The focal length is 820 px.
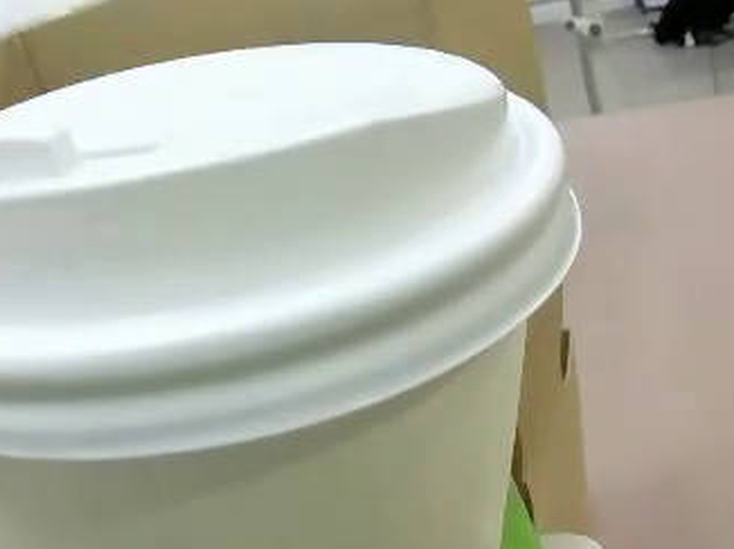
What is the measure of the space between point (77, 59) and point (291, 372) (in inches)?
4.48

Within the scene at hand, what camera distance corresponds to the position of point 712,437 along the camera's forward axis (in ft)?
1.06

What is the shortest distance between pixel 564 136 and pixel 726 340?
0.38m

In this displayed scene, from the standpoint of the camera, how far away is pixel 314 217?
6.2 centimetres

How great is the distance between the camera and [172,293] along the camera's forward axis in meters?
0.06

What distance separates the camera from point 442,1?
154 mm

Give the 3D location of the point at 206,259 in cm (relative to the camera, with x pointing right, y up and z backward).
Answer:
(-1.2, 0.1, -6.0)

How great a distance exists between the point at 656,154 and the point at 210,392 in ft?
2.05

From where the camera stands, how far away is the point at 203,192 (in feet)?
0.19

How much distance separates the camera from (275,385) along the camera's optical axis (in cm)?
6.0

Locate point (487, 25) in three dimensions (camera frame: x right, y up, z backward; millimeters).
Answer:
(25, 50, -161)

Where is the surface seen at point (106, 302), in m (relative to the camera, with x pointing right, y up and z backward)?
(-0.019, -0.002, -0.060)

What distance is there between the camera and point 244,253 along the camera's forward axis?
0.199 ft

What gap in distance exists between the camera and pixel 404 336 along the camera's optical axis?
0.06 m

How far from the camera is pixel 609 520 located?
0.976ft

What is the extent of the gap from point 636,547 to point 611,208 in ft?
1.05
